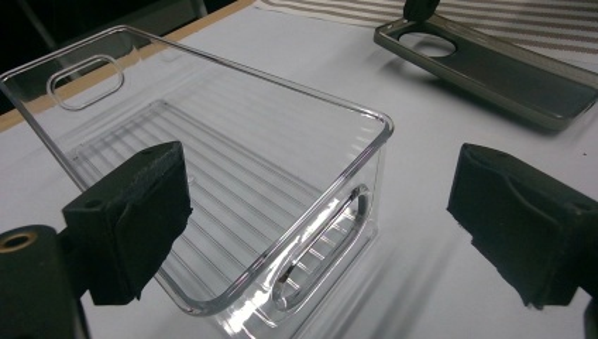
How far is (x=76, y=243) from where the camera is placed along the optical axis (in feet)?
0.21

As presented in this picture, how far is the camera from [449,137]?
8.45 inches

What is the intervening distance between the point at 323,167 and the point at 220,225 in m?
0.08

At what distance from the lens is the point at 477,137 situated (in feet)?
0.69

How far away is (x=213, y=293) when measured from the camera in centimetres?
15.8

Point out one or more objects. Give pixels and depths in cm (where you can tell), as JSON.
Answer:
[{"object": "phone case", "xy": [494, 69], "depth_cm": 26.3}, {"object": "clear box", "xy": [212, 163]}]

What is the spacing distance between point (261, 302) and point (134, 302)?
3.65 inches

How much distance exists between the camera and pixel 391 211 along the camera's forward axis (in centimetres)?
17.9

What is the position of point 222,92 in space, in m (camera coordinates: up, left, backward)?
(0.076, 0.075, -0.300)

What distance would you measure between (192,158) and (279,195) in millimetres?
83

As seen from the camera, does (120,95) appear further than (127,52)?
Yes

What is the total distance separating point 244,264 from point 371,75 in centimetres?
20.6

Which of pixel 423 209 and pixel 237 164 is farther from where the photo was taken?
pixel 237 164

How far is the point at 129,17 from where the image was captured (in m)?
1.48

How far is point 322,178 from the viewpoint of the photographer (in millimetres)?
203

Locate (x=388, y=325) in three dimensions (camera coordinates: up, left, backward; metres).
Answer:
(-0.070, -0.040, -0.136)

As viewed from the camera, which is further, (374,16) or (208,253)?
(374,16)

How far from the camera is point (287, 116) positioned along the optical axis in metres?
0.26
